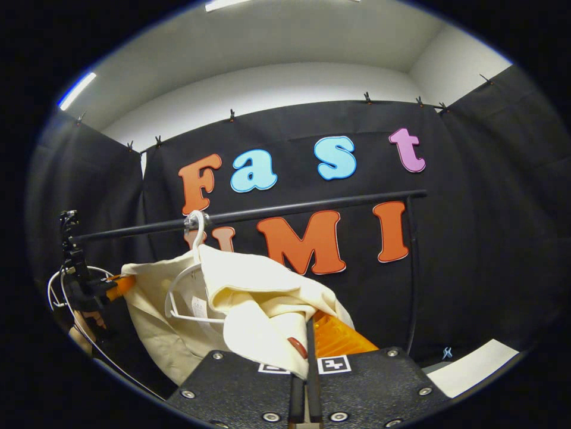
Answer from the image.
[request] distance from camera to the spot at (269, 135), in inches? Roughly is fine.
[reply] That's 36 inches.
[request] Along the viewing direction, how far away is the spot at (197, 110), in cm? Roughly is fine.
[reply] It's about 102 centimeters away.
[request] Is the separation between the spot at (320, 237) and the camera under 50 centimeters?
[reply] Nope.
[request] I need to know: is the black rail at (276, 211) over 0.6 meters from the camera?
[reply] Nope.
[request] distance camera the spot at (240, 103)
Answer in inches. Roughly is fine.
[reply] Approximately 40 inches.
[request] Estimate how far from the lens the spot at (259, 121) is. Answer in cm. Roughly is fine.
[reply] 94 centimeters from the camera.
